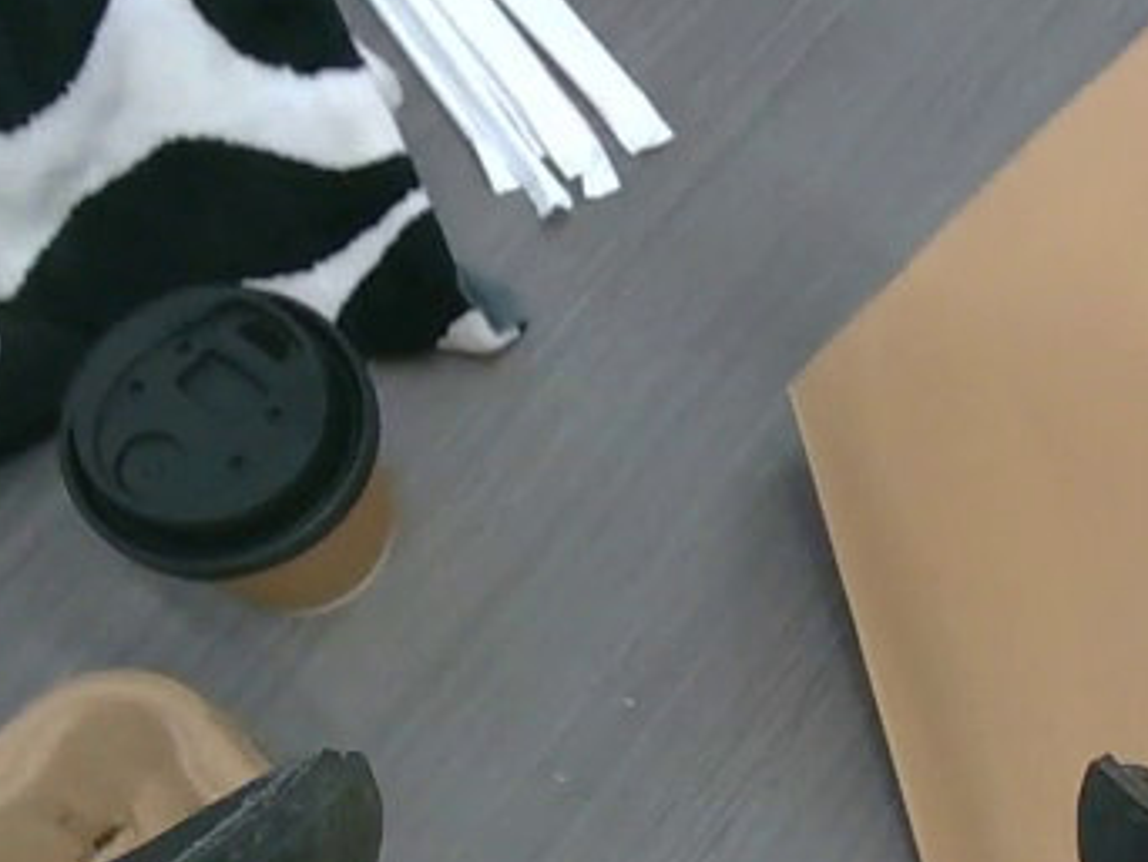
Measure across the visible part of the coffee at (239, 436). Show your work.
Physical size ≈ 8.1 cm
Edges: (193, 579), (283, 301)
Size in pixels = √((283 - 193)² + (579 - 301)²) = 292 px
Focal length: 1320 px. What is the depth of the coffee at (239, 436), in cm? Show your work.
Depth = focal length × physical size / size in pixels = 1320 × 8.1 / 292 = 36.6 cm
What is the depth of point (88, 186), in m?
0.416
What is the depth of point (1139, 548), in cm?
27.1
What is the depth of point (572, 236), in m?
0.501
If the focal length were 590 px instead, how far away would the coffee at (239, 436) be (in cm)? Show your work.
Depth = focal length × physical size / size in pixels = 590 × 8.1 / 292 = 16.4 cm
